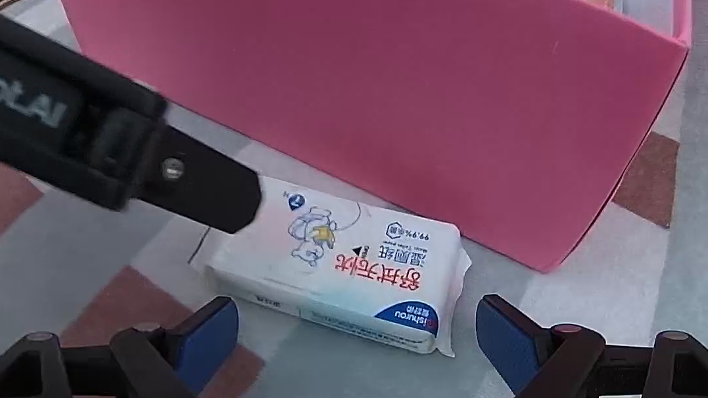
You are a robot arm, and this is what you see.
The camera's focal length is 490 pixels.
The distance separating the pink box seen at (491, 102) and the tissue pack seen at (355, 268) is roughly 6 cm.
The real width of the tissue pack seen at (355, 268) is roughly 4 cm.
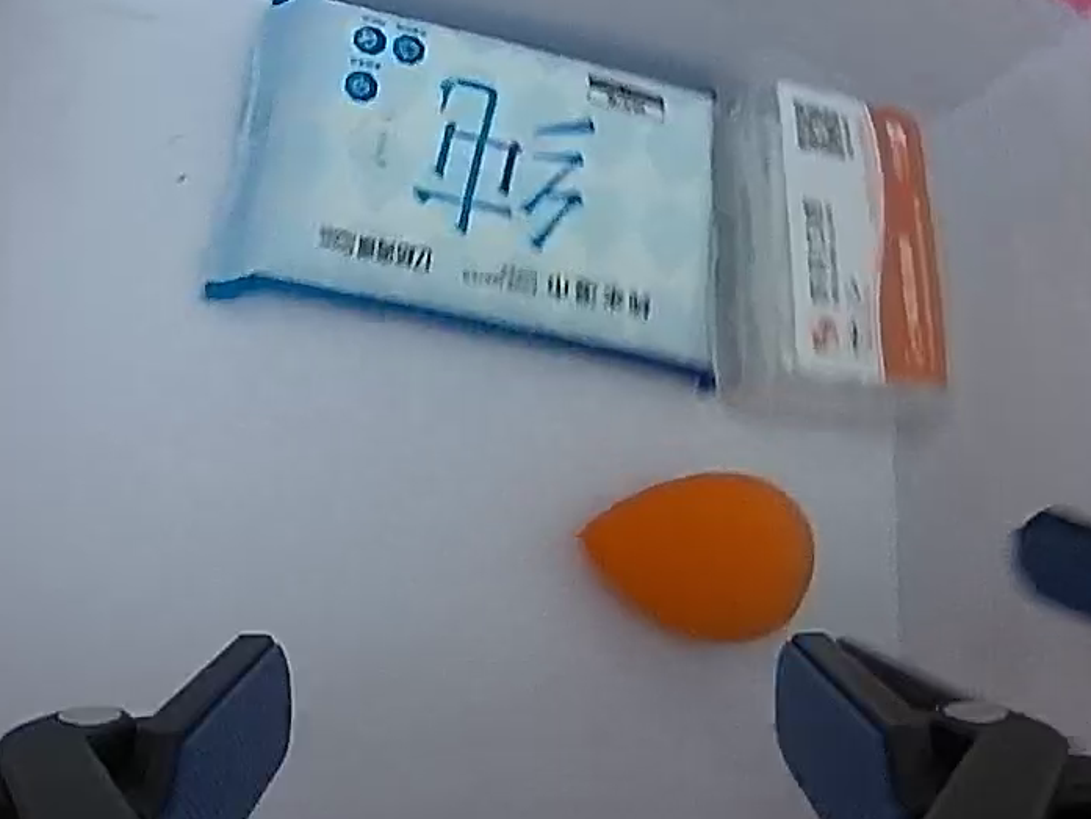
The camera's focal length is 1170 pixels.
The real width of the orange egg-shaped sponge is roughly 3 cm.
